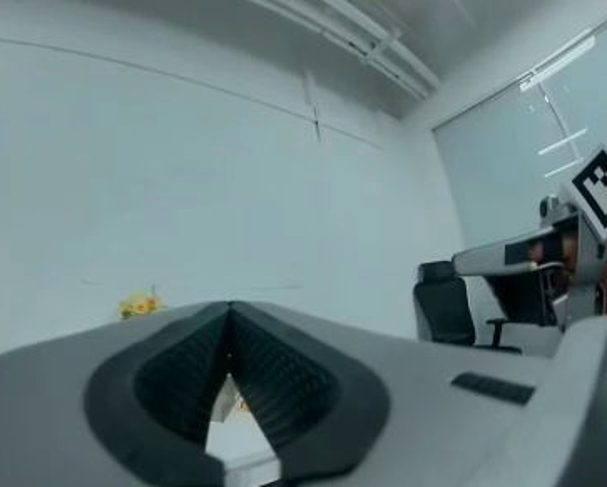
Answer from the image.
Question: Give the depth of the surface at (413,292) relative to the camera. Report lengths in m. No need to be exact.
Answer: approximately 1.90 metres

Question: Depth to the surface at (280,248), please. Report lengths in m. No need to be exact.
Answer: approximately 1.18 metres

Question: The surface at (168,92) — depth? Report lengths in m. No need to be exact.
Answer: approximately 0.89 metres

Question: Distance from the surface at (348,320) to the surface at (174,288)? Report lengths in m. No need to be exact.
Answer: approximately 0.93 metres

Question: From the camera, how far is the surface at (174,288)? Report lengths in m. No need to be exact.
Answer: approximately 0.85 metres

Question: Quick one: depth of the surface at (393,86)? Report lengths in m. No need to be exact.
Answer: approximately 2.45 metres

